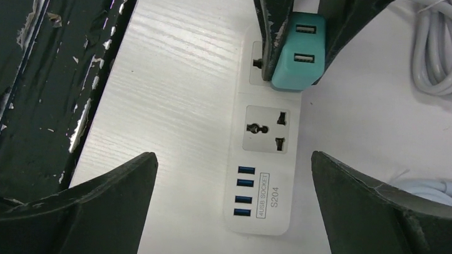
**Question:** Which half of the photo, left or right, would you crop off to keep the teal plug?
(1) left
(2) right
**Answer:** (1) left

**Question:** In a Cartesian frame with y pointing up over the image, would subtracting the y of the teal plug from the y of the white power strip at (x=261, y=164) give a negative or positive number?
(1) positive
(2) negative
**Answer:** (2) negative

